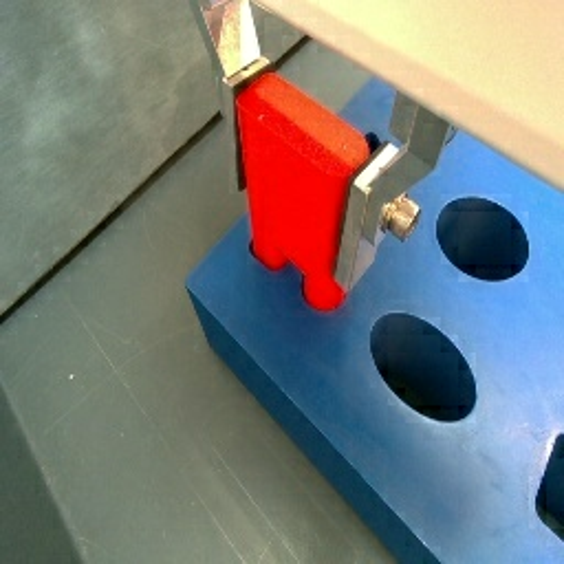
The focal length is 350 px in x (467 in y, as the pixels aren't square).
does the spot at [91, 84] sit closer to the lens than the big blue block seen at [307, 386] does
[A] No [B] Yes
A
